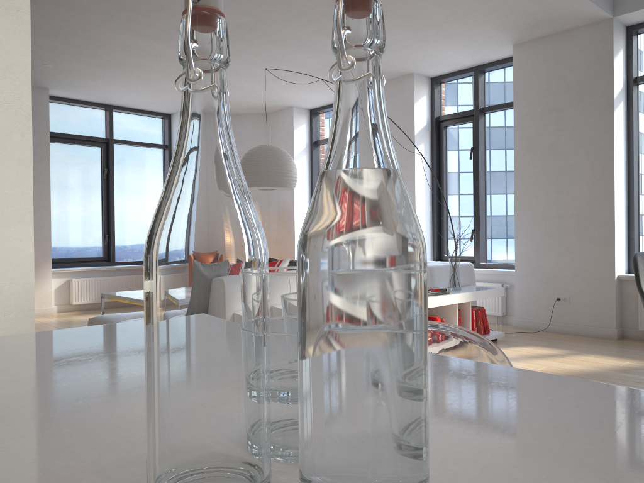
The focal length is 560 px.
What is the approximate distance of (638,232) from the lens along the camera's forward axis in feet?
17.9

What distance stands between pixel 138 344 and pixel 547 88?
577cm

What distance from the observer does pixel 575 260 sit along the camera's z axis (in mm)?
5468

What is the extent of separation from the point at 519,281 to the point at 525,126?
5.32 ft

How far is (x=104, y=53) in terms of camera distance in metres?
6.00

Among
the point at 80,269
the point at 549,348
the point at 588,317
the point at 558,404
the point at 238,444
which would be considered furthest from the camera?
the point at 80,269

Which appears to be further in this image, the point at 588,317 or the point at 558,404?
the point at 588,317

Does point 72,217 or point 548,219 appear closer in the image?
point 548,219

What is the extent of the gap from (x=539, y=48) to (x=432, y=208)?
2245mm

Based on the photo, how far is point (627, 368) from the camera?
161 inches

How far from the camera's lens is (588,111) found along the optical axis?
5357 millimetres

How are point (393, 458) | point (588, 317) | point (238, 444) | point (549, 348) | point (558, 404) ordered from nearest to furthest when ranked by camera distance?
point (393, 458) < point (238, 444) < point (558, 404) < point (549, 348) < point (588, 317)

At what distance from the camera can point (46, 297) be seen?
738 cm

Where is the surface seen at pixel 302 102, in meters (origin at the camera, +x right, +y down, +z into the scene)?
(-0.30, -2.07, 8.32)

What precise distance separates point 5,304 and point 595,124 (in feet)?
17.2

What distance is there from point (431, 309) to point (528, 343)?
0.98 meters

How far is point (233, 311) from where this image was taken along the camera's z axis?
0.27 m

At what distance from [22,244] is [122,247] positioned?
712 cm

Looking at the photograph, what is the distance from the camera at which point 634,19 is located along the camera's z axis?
5.24 m

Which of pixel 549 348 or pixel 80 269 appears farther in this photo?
pixel 80 269

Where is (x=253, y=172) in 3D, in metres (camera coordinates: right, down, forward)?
(-0.63, -0.64, 5.17)

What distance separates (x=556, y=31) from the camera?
5.51m

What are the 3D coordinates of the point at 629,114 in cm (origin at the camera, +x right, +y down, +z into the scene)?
(298, -123, 540)
